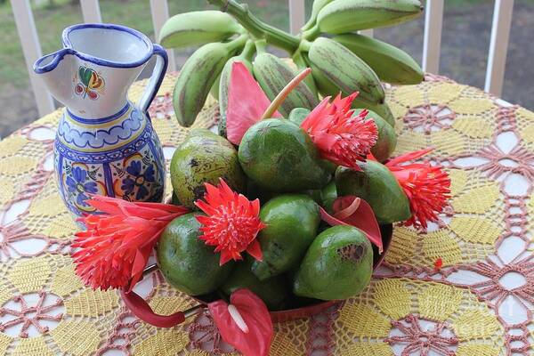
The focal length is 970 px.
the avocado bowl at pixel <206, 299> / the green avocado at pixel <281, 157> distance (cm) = 18.9
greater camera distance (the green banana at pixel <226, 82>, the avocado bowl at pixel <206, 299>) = green banana
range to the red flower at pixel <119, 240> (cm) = 109.6
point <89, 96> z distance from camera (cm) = 119.3
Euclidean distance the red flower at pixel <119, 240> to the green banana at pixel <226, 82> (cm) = 41.1
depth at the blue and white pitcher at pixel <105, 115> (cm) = 121.4
